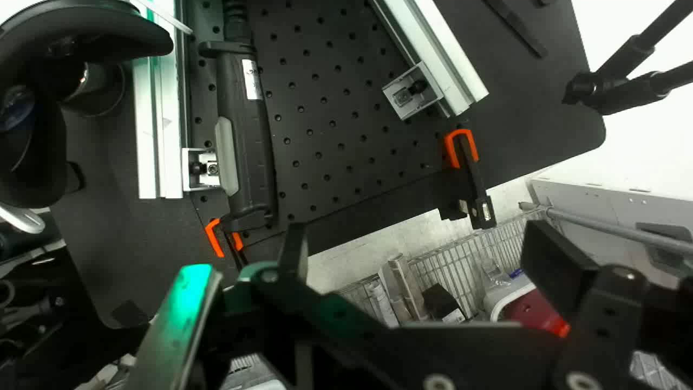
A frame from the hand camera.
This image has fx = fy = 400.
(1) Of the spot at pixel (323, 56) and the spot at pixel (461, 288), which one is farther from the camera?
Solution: spot at pixel (461, 288)
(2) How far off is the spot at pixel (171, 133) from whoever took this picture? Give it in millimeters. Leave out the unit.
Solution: 368
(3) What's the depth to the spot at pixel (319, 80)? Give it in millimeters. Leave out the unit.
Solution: 410
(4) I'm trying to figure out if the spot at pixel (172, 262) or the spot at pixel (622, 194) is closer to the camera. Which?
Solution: spot at pixel (172, 262)
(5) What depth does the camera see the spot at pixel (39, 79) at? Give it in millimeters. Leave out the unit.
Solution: 302
